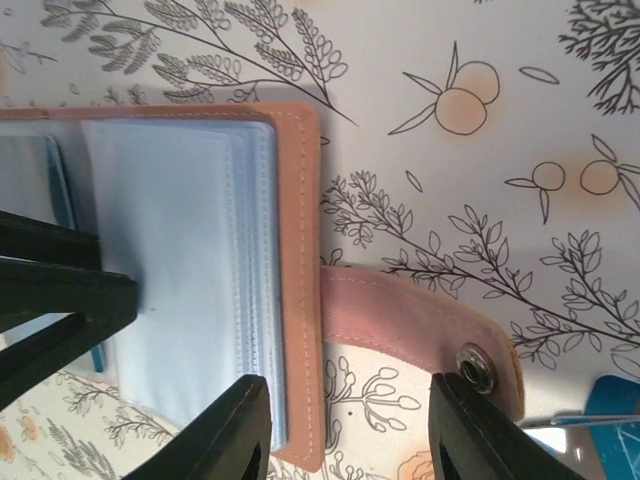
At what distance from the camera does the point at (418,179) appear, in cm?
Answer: about 9.6 cm
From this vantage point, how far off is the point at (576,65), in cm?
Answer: about 7.7 cm
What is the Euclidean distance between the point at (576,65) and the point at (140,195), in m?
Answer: about 0.115 m
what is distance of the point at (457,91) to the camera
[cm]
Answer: about 8.8 cm
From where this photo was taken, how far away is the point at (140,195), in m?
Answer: about 0.130 m
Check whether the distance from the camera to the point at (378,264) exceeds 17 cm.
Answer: no
